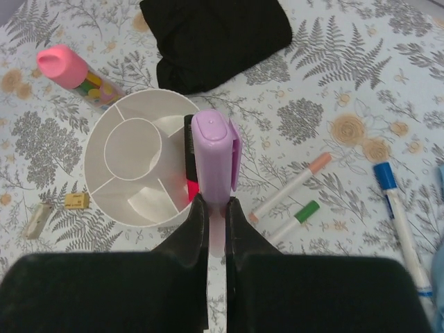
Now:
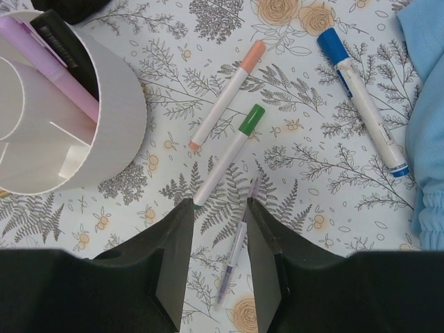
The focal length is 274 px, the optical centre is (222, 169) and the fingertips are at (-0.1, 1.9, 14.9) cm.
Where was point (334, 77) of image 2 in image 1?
[381, 198]
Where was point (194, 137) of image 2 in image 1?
[256, 211]
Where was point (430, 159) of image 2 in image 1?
out of view
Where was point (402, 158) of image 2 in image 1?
[428, 281]
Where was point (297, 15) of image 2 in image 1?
[361, 143]
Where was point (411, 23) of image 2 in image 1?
out of view
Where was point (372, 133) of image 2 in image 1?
[405, 253]
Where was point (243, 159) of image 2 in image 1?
[291, 241]
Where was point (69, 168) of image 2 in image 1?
[142, 205]
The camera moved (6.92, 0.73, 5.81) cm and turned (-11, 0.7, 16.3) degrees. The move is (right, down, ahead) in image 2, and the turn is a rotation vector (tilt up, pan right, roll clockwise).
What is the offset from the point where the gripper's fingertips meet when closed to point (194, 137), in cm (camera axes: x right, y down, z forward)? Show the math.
Match in image 1: (256, 211)
Lens distortion: small
Without the rotation = (256, 211) rotated by (11, -0.7, -16.3) degrees = (255, 148)
Shift in x = 255 - 194 = 61 px
Pixels from centre = 255 - 222 = 33 px
Depth = (focal length × move right - pixels from centre × move ahead) / shift = (274 × 6.92 - 33 × 5.81) / 61 = (1896.08 - 191.73) / 61 = 1704.35 / 61 = 27.9 cm
Right of the camera = (x - centre x) × depth / focal length = (194 - 222) × 27.9 / 274 = -2.9 cm
Down from the camera = (y - centre y) × depth / focal length = (137 - 169) × 27.9 / 274 = -3.3 cm
Offset = (right, down, depth) - fingertips = (-2.9, -3.3, 27.9) - (-0.1, 1.9, 14.9) = (-2.8, -5.2, 13.0) cm
Between the fingers? no
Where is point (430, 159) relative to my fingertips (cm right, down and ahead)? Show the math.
Match in image 1: out of view, so can't triangulate
Depth by eye ≈ 21.0 cm
Right of the camera ≈ 16.2 cm
Down from the camera ≈ -0.8 cm
Offset = (right, down, depth) - fingertips = (16.2, -0.8, 21.0) - (-0.1, 1.9, 14.9) = (16.3, -2.7, 6.1) cm
Between the fingers? no
